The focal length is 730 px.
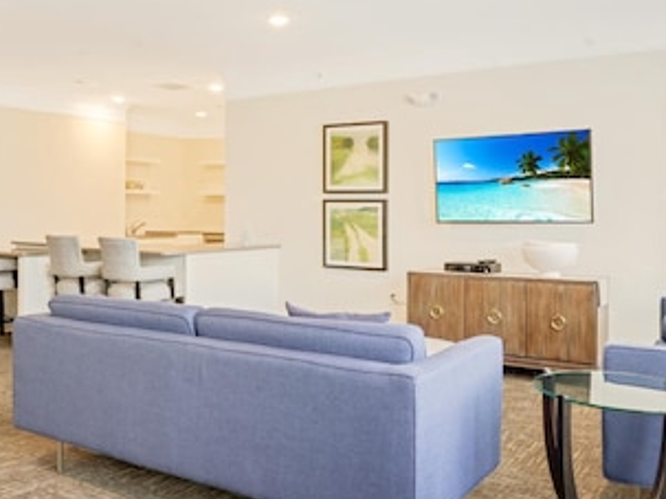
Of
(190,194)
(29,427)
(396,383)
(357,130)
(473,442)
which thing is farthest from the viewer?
(190,194)

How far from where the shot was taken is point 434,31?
5698 millimetres

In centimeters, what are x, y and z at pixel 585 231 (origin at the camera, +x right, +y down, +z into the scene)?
(187, -15, 578)

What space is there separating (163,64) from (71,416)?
4.18 meters

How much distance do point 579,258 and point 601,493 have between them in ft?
8.88

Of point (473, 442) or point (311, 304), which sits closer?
point (473, 442)

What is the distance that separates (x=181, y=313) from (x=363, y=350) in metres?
0.85

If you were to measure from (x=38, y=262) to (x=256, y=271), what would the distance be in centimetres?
197

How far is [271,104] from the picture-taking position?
7.09 meters

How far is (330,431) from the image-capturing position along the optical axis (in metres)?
2.53

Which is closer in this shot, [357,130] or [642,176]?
[642,176]

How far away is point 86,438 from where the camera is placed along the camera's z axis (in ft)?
10.3

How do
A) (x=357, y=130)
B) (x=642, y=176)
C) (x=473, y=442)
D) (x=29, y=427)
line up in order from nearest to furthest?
(x=473, y=442) → (x=29, y=427) → (x=642, y=176) → (x=357, y=130)

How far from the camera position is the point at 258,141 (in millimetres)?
7192

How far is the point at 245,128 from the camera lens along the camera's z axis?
286 inches

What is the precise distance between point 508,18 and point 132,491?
409cm

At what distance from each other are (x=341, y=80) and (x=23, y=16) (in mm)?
2919

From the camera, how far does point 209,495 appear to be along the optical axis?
10.3ft

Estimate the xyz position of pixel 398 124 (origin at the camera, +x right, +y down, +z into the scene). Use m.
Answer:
(0.56, -1.10, 6.47)

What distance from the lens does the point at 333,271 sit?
686 cm

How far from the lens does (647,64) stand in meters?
5.47

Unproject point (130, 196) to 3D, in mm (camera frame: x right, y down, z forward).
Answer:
(-2775, -722, 9723)

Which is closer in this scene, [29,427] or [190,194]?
[29,427]
